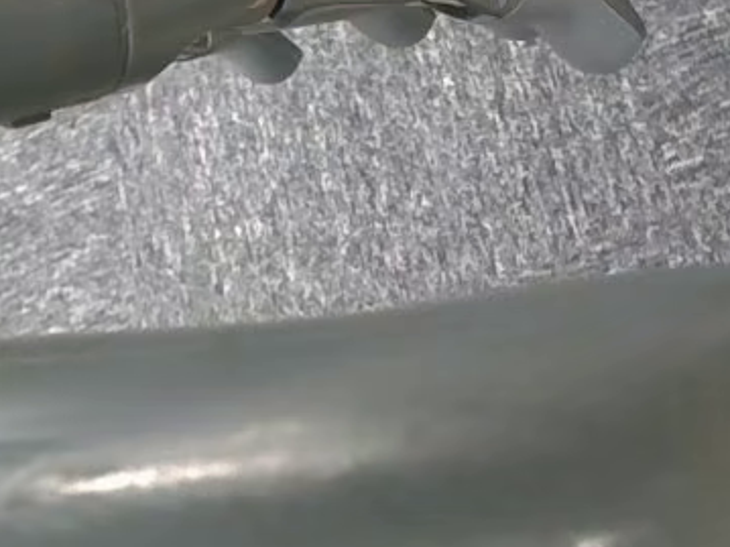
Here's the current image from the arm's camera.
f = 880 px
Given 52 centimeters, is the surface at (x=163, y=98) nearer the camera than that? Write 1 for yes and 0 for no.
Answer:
0
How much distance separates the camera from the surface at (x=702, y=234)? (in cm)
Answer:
around 60.1 centimeters
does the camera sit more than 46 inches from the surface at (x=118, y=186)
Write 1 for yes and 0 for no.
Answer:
0
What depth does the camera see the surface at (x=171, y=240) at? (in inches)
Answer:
around 31.6 inches
